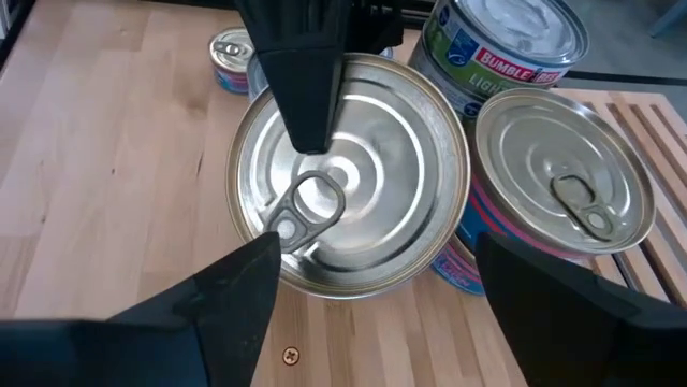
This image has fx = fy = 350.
How far away from the viewer does pixel (191,92) sit? Answer in cm. A rough figure will do. Number only.
45

Does pixel (435,215) appear deeper in the image than pixel (81,123)? Return a boolean.
false

Depth estimate for pixel (341,220), please. Answer in cm. A rough figure will do. Number only.
13

Please tell me the depth of pixel (581,343) as seen from the camera. Answer in cm. A rough figure will do. Number only.
7

How far is pixel (128,220) from where the picture was taken? Answer in cm. A rough figure will do. Number only.
36

Tell me the distance between the camera and pixel (54,111). Answer in cm. A rough figure will do. Number only.
40

